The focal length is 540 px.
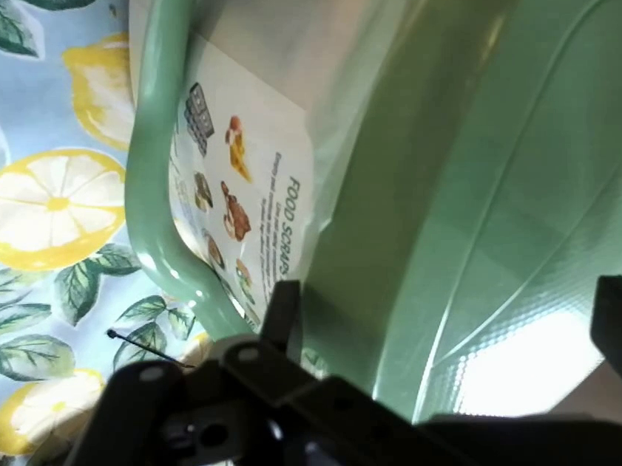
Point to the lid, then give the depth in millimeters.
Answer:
(560, 145), 127 millimeters

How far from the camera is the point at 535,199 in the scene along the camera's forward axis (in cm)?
13.2

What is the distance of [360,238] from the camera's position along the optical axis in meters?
0.14

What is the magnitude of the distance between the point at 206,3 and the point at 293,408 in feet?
0.50

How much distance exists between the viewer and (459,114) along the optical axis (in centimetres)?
11.5

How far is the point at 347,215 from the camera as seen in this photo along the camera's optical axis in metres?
0.14

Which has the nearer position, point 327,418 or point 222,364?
point 327,418

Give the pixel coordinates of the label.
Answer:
[272,174]

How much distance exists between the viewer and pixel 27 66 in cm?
25.2

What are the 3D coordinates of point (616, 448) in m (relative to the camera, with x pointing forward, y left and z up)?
(0.086, -0.050, -0.035)

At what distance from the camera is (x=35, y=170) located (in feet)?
0.92

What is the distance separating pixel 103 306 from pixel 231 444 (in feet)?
0.88

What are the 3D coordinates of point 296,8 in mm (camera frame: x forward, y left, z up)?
(157, 4, 65)

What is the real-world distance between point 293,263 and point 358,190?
0.05 metres

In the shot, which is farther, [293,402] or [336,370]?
[336,370]

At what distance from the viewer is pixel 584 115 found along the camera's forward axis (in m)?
0.13

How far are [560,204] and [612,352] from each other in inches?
1.73

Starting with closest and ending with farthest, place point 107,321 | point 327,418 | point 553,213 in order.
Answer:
point 327,418, point 553,213, point 107,321

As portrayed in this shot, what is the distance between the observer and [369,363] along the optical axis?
0.14m
